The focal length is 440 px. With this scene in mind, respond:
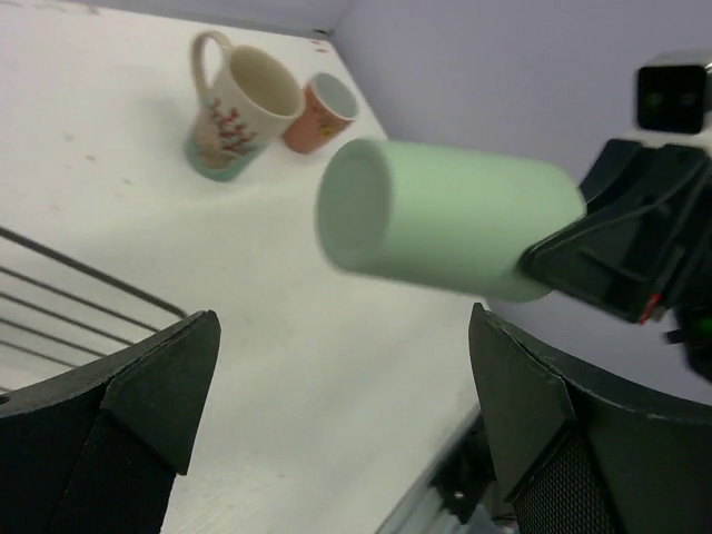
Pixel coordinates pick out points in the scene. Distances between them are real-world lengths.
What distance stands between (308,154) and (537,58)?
1.324 feet

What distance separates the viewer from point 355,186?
0.191 metres

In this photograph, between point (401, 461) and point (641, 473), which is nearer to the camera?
point (641, 473)

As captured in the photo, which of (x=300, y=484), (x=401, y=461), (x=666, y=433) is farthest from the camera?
(x=401, y=461)

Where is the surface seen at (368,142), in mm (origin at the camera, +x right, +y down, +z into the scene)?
(2, -54, 185)

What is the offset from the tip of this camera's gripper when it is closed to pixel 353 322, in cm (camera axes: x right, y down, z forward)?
(-0.5, 4.4, 42.7)

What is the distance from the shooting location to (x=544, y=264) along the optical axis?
208mm

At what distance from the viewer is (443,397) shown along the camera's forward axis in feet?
2.062

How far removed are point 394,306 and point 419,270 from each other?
446 millimetres

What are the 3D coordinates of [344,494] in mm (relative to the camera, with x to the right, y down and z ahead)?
(-20, 241, 463)

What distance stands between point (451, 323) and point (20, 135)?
601 millimetres

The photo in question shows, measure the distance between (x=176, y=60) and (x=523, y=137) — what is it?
55.3 centimetres

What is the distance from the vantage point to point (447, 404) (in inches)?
24.73

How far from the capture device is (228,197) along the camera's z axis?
0.526 meters

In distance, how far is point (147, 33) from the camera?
0.552 metres

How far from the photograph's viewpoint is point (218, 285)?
1.537 ft

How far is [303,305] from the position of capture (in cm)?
53.3

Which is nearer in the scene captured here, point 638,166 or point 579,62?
point 638,166

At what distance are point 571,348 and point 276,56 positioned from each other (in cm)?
73.5

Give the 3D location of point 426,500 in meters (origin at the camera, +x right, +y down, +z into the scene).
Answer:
(0.078, 0.280, 0.525)

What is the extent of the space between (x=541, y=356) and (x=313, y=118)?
547 millimetres

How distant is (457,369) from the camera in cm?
67.7

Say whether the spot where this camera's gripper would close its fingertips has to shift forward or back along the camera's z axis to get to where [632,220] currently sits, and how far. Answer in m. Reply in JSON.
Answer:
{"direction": "forward", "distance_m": 0.082}

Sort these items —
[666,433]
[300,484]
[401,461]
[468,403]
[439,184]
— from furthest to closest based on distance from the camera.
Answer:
[468,403]
[401,461]
[300,484]
[439,184]
[666,433]

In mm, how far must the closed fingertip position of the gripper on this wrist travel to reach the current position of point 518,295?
124

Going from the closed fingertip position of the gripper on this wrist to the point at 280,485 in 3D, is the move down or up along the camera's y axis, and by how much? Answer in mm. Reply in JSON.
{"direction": "down", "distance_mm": 187}
